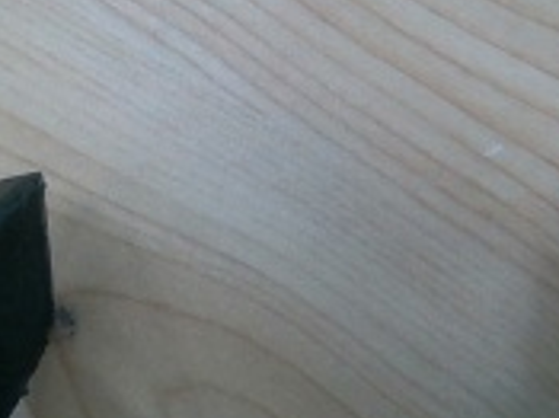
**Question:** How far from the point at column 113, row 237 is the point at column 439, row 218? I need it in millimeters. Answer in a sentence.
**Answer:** In the real scene, the point at column 439, row 218 and the point at column 113, row 237 are separated by 51 millimeters, point to point.

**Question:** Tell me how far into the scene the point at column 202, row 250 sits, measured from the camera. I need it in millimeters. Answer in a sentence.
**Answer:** The range from the camera to the point at column 202, row 250 is 107 millimeters.

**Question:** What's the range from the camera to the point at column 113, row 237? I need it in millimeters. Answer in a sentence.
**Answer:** By my estimate, the point at column 113, row 237 is 108 millimeters from the camera.

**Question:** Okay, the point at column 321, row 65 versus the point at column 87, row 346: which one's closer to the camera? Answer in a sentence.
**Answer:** Measured from the camera, the closer of the point at column 321, row 65 and the point at column 87, row 346 is the point at column 87, row 346.

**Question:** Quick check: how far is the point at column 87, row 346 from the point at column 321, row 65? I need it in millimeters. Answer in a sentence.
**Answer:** The vector from the point at column 87, row 346 to the point at column 321, row 65 has a length of 61 millimeters.

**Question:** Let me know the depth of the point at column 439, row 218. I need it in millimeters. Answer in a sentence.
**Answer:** The camera sees the point at column 439, row 218 at a depth of 110 millimeters.

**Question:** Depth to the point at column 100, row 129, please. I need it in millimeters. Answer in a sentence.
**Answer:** Looking through the camera, the point at column 100, row 129 is about 116 millimeters away.

